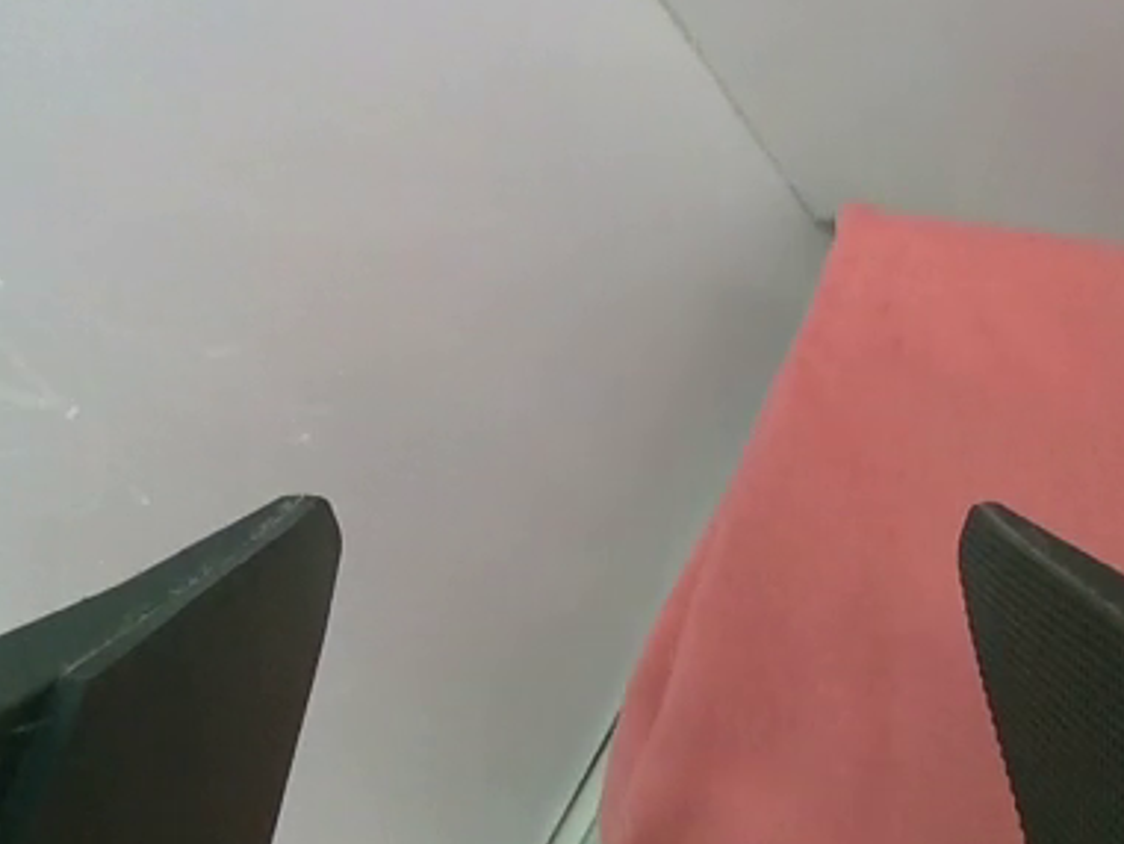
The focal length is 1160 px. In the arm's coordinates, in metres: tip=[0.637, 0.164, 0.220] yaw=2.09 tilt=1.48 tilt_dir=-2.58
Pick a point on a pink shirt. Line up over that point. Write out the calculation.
Pink shirt: pixel (910, 686)
Going straight down, the gripper lands at: (913, 774)
Error right in the picture ~ 0.002 m
Error up in the picture ~ 0.020 m
Picture right, in the arm's axes = (cos(yaw), sin(yaw)) = (cos(2.09), sin(2.09)) = (-0.496, 0.868)
Picture up, in the arm's axes = (-sin(yaw), cos(yaw)) = (-0.868, -0.496)
Move = error right * picture right + error up * picture up = 0.002 * (-0.496, 0.868) + 0.020 * (-0.868, -0.496) = (-0.018, -0.008) m
Goal = tip + move = (0.637, 0.164) + (-0.018, -0.008) = (0.619, 0.156) m
Distance to move = sqrt((-0.018)**2 + (-0.008)**2) = 0.01970 m
Lined up before the move (within 0.02 m)? 0.01970 < 0.02, so yes
